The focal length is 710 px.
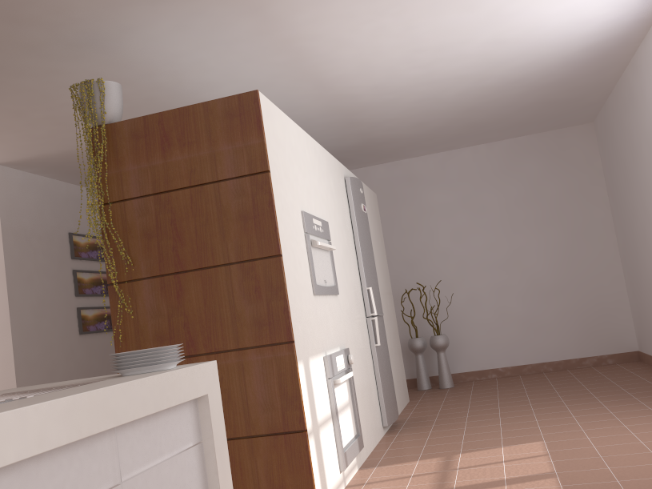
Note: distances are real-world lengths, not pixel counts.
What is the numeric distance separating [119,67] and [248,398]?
2.11 m

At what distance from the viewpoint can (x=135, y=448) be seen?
1.86 meters

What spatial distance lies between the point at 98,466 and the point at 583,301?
658 centimetres

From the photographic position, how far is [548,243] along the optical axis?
7547 mm

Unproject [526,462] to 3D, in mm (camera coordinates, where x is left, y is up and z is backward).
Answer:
(-1036, -1127, -3720)

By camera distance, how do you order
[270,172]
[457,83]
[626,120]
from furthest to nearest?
1. [626,120]
2. [457,83]
3. [270,172]

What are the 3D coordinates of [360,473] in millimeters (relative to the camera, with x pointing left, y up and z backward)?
(-192, -1283, -4002)

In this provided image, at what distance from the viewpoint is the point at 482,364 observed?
762 centimetres

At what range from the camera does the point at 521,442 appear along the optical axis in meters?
4.22

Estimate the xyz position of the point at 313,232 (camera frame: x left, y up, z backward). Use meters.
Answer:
(0.07, 0.07, -3.94)

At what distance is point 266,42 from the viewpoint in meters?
4.07

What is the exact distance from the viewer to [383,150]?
290 inches

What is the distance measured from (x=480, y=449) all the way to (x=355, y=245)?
1734 millimetres

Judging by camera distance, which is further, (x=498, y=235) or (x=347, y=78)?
(x=498, y=235)

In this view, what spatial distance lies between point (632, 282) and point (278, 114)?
187 inches

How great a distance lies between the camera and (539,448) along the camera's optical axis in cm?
399

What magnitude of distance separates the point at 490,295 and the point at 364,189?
89.4 inches

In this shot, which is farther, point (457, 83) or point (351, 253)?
point (457, 83)

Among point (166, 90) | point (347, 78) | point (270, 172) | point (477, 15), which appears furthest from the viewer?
point (347, 78)

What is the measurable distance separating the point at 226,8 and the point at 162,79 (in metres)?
0.99

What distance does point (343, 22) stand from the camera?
13.0 feet

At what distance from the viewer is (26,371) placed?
18.4ft

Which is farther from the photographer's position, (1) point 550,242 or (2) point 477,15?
(1) point 550,242
